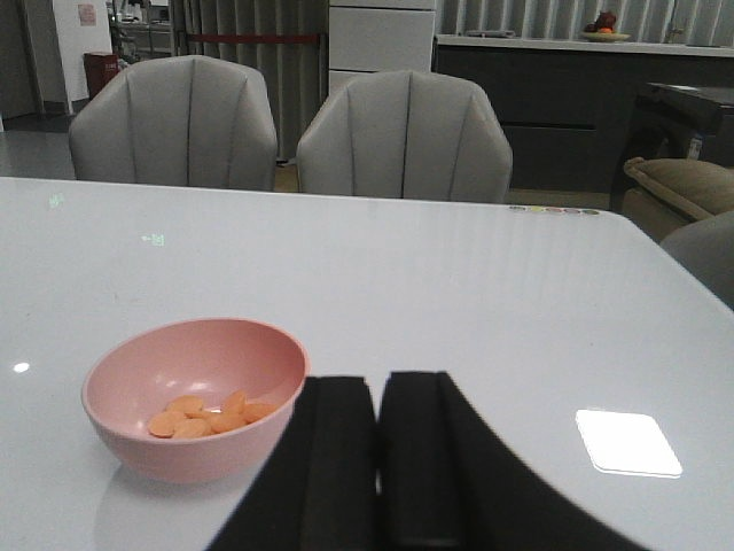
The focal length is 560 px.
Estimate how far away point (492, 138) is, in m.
1.187
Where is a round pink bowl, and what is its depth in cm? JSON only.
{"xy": [208, 358], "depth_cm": 41.2}
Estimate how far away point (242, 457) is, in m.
0.329
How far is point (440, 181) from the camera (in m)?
1.277
